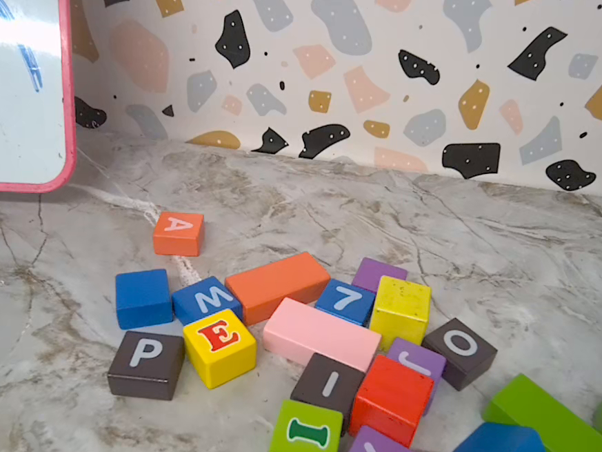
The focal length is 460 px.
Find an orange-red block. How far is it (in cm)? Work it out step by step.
Location: (297, 279)
Edges: (240, 301), (326, 270)
Apparent size = sqrt((326 - 240)^2 + (301 - 270)^2) = 91 px
Real size: about 5.8 cm
Distance = focal length * real size / apparent size = 460 * 5.8 / 91 = 29.3 cm
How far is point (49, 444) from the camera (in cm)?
21.0
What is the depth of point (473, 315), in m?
0.296
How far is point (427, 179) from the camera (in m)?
0.428
